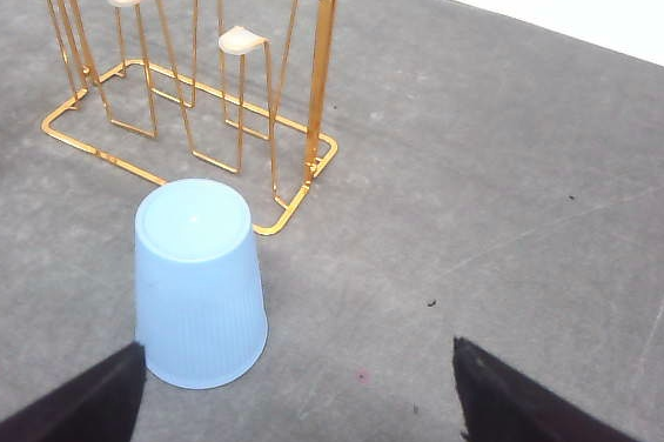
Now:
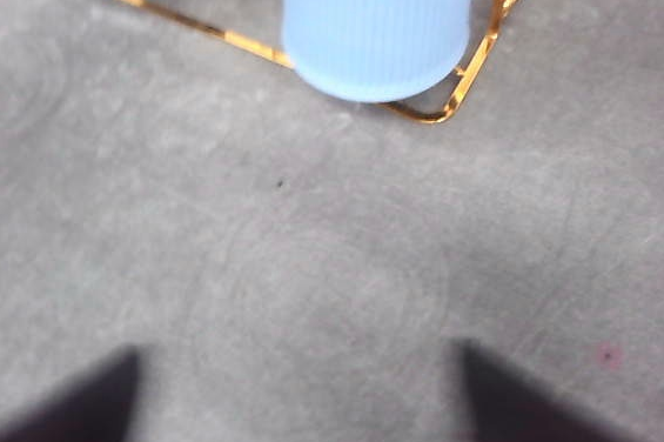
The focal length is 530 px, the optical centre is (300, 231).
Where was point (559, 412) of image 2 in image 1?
on the gripper
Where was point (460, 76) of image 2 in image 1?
[284, 209]
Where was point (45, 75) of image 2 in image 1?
out of view
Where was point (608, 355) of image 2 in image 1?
[361, 376]
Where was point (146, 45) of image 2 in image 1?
[65, 167]
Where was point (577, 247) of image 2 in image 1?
[347, 312]
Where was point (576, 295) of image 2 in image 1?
[345, 340]
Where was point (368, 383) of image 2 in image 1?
[208, 395]
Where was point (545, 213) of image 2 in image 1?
[330, 291]
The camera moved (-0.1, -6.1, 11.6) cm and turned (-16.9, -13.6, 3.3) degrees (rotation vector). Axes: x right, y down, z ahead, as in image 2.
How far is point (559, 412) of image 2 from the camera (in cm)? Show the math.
In image 1: it moves with the camera, so can't triangulate
Estimated depth ≈ 9.2 cm
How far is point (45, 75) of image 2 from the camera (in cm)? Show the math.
In image 1: out of view, so can't triangulate
Estimated depth ≈ 31.3 cm
